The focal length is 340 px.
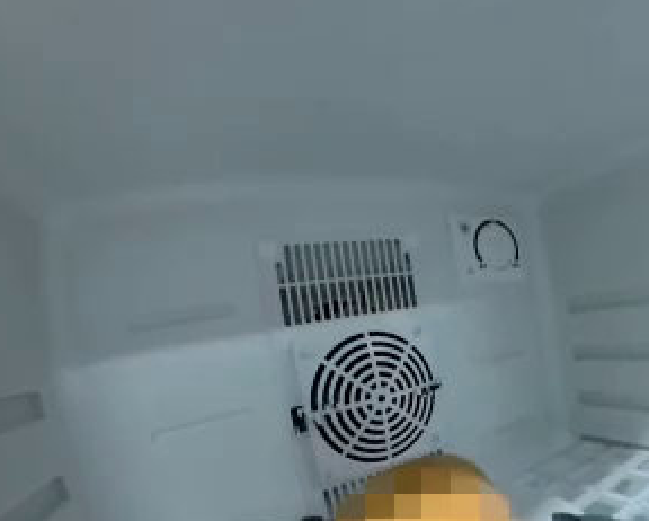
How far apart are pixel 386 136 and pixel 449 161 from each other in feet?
0.175

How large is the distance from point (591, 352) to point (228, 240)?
0.275 metres

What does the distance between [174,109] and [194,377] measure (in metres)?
0.132

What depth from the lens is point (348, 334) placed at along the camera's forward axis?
21.0 centimetres

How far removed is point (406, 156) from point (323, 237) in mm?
71

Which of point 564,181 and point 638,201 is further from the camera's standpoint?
point 564,181

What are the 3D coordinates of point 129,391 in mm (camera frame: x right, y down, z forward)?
(-110, 64, 179)

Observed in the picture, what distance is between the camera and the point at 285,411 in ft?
0.631

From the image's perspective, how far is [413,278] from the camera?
23.0 cm

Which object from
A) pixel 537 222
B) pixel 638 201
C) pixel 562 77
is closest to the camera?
pixel 562 77

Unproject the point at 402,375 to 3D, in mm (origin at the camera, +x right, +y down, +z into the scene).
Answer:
(48, 74, 207)

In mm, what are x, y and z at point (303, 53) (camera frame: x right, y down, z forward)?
(-11, -72, 120)

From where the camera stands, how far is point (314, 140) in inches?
6.90

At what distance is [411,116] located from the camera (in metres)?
0.159

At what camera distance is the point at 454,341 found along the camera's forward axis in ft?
0.736

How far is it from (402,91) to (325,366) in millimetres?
151

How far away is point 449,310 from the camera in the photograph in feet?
0.754

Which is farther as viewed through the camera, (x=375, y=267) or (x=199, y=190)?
(x=375, y=267)

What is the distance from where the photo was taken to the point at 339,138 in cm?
17.6

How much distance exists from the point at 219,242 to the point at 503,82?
16.8cm

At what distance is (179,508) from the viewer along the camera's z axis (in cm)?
16.7

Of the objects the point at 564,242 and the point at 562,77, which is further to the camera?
the point at 564,242

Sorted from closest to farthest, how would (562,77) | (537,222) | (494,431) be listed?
(562,77), (494,431), (537,222)
